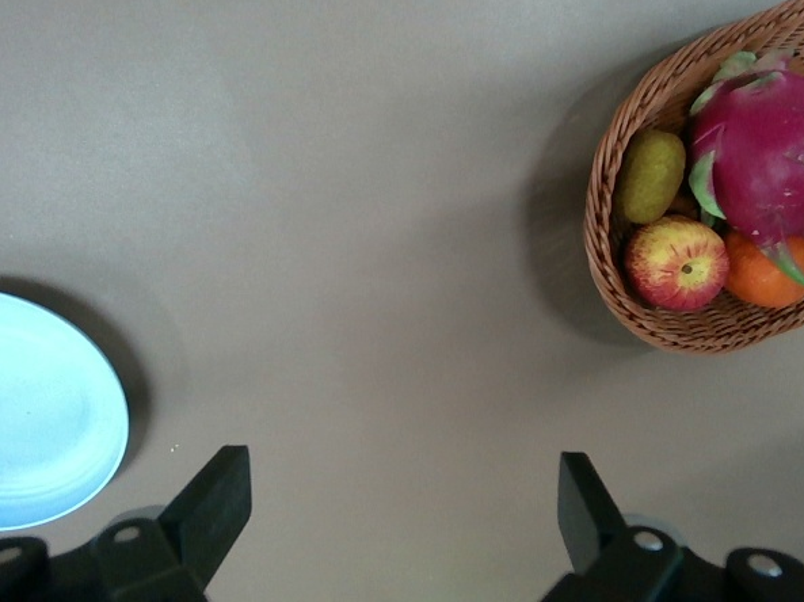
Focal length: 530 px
Is the pixel column number of the apple higher than that of the image's centre column?
Yes
Which image direction, left or right, takes a centred tool away from the apple?
Left
Treating the image as a 2D array with row 0 at the bottom, is the dragon fruit at 778,160 in a higher-numbered row than the apple?
Yes
If I flick the dragon fruit at 778,160 sideways toward whichever left-or-right border of the image is farthest, does it go left or right?
Left
